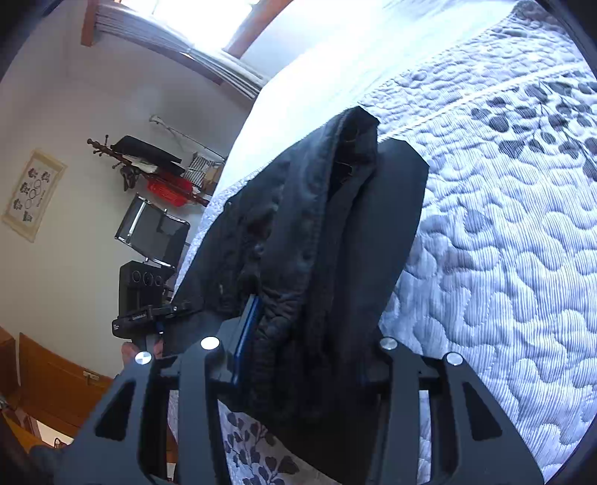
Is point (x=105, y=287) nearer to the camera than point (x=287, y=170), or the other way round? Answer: point (x=287, y=170)
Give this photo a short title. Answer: Gripper holding dark clothing over a bed
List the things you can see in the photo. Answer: There is a black gripper, a dark cloth item, a quilted bed cover, a black chair, a framed picture, a window and some wooden furniture.
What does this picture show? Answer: A black gripper holds a piece of dark fabric that looks like clothing above a bed with a patterned quilted cover, in a room with pale walls.
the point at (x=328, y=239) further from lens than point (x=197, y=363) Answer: Yes
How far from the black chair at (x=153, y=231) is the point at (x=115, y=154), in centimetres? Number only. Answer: 88.0
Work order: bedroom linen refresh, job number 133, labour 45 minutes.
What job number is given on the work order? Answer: Job number 133
